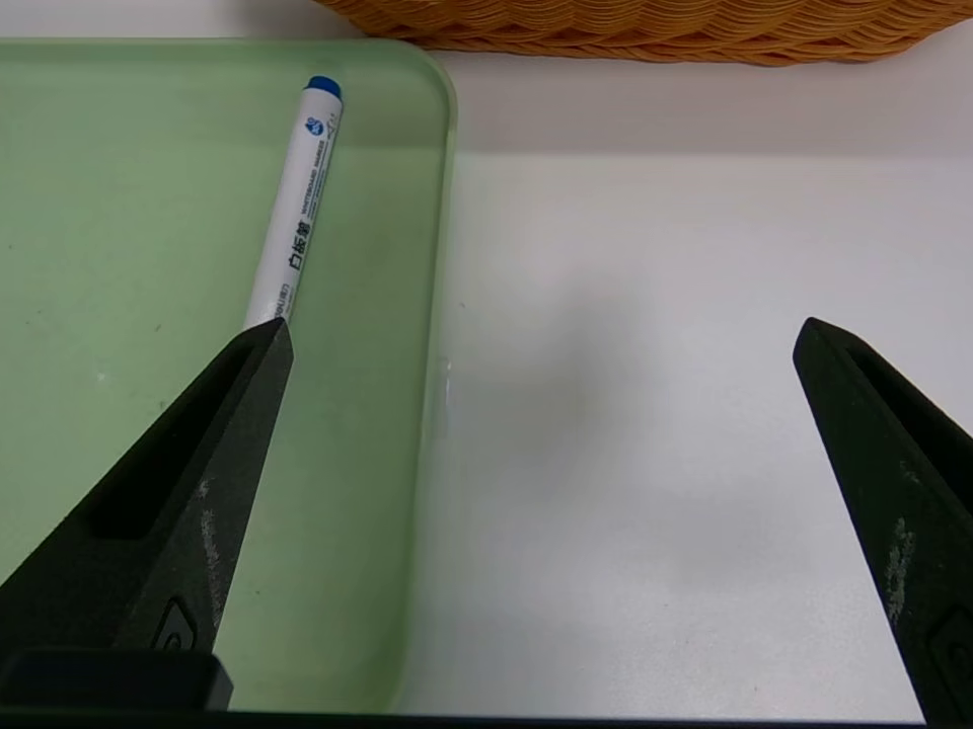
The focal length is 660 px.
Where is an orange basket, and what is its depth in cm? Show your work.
Pixel: (750, 31)
Edge pixels: (367, 32), (932, 32)
Apparent span = 932 - 367 = 565 px
Physical span ~ 21.7 cm
Depth = focal length * physical span / apparent span = 660 * 21.7 / 565 = 25.3 cm
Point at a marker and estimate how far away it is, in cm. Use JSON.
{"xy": [287, 241], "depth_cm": 25.5}
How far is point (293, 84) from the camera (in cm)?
29.1
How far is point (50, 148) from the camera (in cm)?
29.5
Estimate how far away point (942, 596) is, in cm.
8.1
